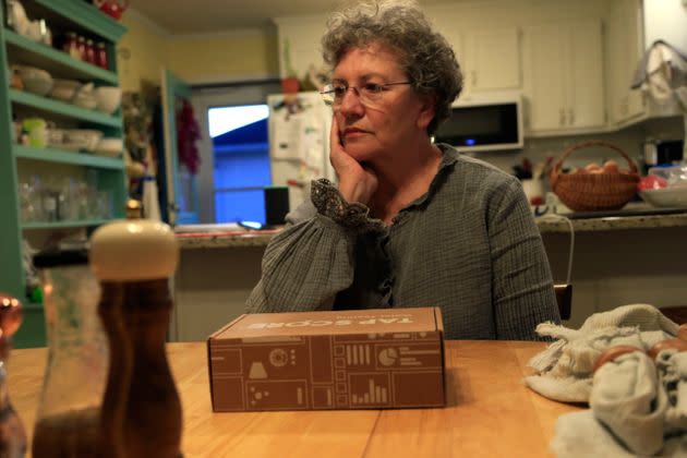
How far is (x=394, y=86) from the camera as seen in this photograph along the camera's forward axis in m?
1.40

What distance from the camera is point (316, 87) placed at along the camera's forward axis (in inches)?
192

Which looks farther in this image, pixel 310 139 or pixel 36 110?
pixel 310 139

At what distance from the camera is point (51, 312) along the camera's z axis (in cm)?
39

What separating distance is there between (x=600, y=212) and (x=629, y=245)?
5.4 inches

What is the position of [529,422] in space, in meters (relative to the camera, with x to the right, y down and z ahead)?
(0.18, 0.18, 0.61)

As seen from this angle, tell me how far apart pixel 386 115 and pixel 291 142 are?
346 cm

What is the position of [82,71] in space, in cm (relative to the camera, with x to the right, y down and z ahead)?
(-132, -80, 324)

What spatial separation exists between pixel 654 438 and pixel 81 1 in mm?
3341

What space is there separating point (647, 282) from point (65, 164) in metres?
2.89

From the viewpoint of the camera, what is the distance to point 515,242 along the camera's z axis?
1.29 metres

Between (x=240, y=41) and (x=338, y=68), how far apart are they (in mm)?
4256

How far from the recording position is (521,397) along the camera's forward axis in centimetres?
69

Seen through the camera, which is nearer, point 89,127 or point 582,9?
point 89,127

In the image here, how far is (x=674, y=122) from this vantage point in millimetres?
4484

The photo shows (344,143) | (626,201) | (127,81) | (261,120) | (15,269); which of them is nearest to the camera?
(344,143)

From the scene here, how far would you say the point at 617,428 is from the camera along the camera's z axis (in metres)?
0.49

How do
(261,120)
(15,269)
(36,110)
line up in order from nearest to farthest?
(15,269)
(36,110)
(261,120)

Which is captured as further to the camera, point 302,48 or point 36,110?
point 302,48

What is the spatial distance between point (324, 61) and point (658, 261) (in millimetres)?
1224

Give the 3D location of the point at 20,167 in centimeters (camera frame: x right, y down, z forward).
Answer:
(-156, -30, 308)

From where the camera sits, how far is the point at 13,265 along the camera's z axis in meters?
2.66

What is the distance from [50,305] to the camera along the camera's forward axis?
39 cm
